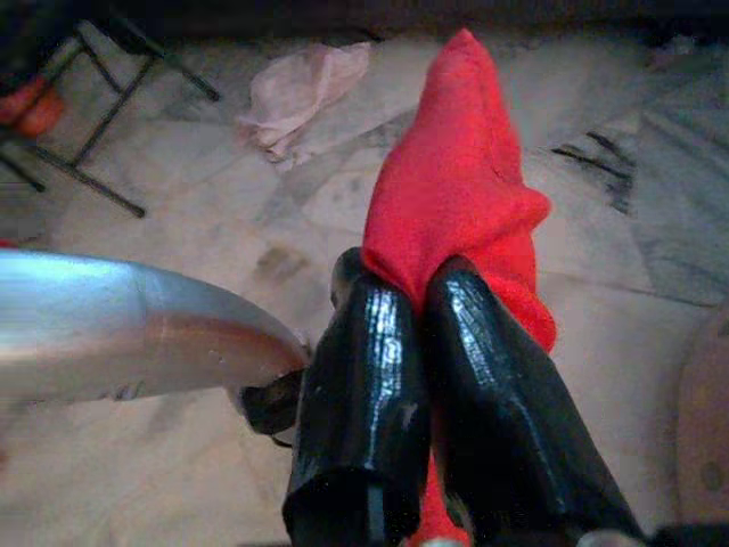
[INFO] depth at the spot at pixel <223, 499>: 0.821 meters.
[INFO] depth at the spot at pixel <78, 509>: 0.884 meters.
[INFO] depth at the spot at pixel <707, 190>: 0.799 meters.
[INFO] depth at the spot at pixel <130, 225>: 1.194 meters.
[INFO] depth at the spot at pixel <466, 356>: 0.061 meters.
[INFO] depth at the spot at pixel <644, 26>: 0.938 meters.
